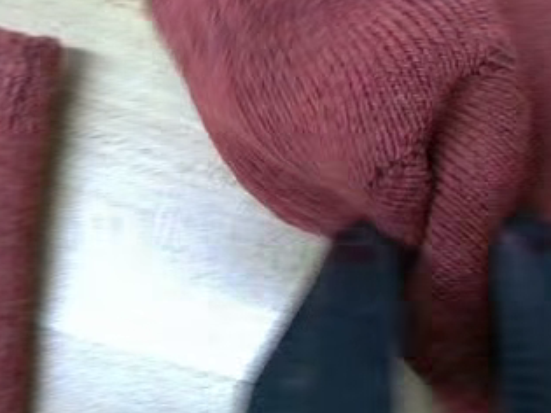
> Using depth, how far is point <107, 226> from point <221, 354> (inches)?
1.1
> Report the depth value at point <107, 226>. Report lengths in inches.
4.6
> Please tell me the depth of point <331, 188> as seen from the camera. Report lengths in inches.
3.6
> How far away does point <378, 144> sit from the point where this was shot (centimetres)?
8.4
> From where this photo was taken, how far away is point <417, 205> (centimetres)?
8.3
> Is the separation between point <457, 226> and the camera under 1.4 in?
No.
